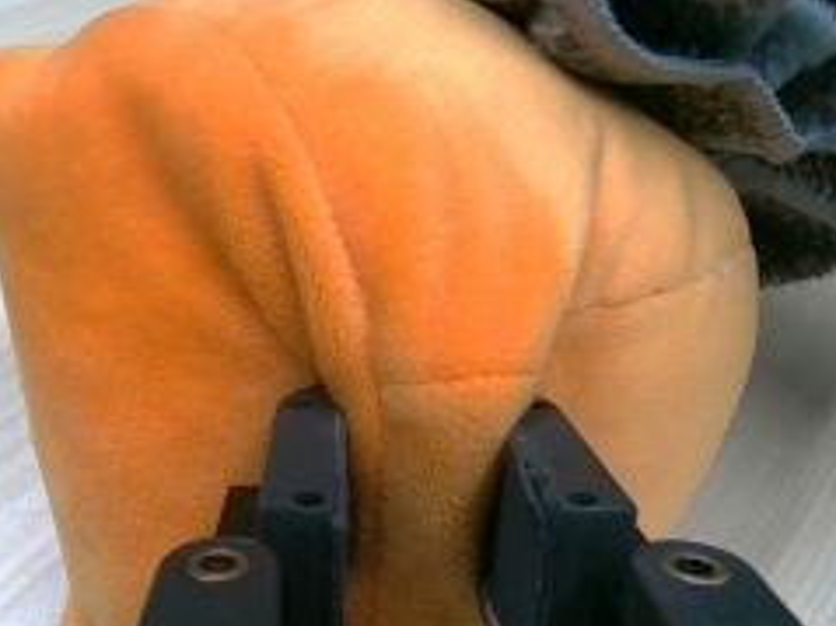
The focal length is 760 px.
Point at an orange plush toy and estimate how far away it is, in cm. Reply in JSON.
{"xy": [302, 187], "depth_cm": 8.8}
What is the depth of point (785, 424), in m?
0.201
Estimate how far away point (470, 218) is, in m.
0.088
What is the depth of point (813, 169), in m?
0.142
